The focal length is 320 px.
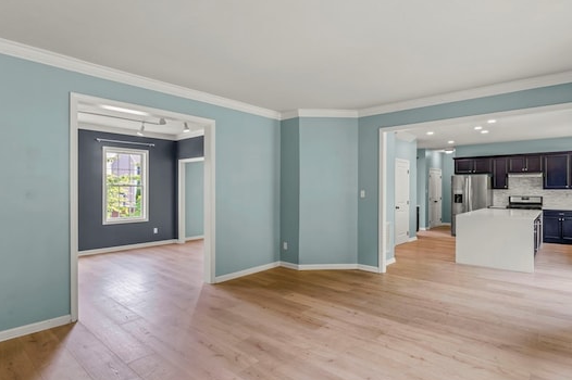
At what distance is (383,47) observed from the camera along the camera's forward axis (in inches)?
115

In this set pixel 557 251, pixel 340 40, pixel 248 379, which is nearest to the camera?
pixel 248 379

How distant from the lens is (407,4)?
2236 millimetres

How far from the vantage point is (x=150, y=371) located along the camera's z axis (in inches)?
96.0

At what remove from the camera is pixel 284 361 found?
253 cm

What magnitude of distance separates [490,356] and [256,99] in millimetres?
4055

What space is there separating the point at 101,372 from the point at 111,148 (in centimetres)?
573

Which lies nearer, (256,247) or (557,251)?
(256,247)

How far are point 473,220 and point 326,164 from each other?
9.13 feet

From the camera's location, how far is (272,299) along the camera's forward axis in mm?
3950

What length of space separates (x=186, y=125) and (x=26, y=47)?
2799 mm

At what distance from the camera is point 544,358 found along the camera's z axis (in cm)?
246

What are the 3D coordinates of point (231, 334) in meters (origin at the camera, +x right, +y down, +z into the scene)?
(-0.50, 1.34, 3.00)

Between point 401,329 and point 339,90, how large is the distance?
2948mm

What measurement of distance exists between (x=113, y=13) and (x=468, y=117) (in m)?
4.09

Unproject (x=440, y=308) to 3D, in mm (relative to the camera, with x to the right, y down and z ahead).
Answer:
(1744, 1336, 3536)

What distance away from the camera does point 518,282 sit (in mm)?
4426

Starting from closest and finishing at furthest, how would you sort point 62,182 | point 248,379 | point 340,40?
point 248,379, point 340,40, point 62,182

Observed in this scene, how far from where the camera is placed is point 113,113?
19.1 ft

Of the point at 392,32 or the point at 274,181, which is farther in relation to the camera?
the point at 274,181

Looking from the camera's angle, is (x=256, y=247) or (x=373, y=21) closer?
(x=373, y=21)

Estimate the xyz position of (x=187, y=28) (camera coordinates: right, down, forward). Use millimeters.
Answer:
(-794, -1314, 2681)

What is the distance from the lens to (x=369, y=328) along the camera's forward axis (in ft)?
10.1
